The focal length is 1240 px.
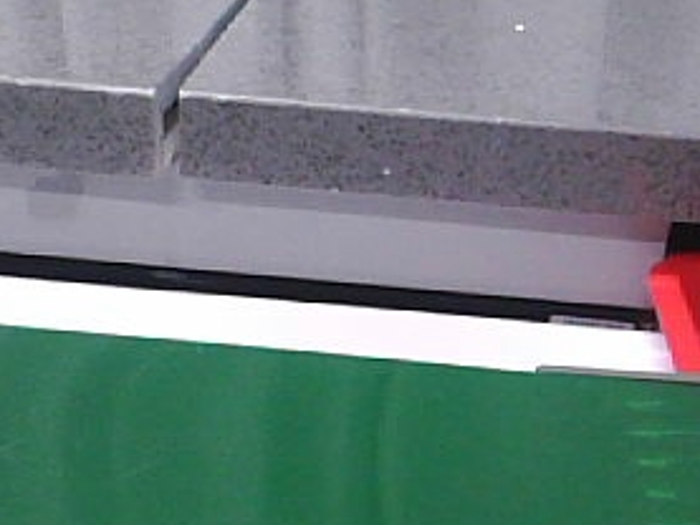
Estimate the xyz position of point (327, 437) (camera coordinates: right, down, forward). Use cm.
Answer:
(-0.6, 4.8, 33.9)

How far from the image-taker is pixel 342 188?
537mm

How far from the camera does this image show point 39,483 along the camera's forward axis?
31.3 cm

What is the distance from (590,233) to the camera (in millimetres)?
549

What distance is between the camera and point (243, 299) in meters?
0.570

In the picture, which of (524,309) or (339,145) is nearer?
(339,145)

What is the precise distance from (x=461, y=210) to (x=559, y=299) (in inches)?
2.56

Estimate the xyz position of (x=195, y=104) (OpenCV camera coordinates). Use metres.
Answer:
(-0.065, -0.066, 0.530)

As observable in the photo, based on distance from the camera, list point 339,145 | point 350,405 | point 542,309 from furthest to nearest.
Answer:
point 542,309 > point 339,145 > point 350,405

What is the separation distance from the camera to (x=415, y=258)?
22.35 inches

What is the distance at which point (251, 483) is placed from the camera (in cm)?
31.8

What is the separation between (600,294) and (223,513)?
30.2 centimetres

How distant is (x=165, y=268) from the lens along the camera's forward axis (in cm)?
58.3

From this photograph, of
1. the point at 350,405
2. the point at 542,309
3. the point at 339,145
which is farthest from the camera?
the point at 542,309

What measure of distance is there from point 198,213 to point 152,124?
0.051 metres

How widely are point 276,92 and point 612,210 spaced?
15.2 centimetres

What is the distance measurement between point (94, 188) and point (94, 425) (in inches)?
9.45

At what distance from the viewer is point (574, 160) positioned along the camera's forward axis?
522 mm

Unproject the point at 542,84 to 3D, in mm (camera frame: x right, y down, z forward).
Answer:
(88, -81, 573)

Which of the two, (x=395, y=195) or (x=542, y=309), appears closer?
(x=395, y=195)

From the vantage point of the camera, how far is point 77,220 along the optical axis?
57.4 centimetres

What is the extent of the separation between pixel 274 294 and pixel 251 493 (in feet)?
0.881
